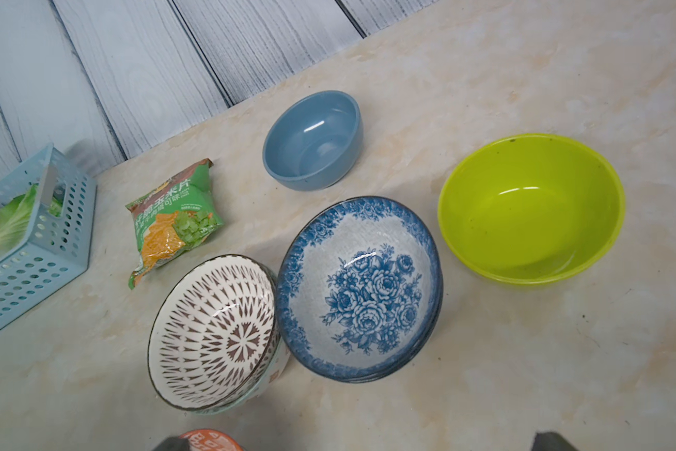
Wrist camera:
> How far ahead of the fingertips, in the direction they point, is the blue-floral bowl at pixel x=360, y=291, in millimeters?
Approx. 161mm.
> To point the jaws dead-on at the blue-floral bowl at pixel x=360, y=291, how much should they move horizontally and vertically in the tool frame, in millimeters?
2mm right; 66mm down.
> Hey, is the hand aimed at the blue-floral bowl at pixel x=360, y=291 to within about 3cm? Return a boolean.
False
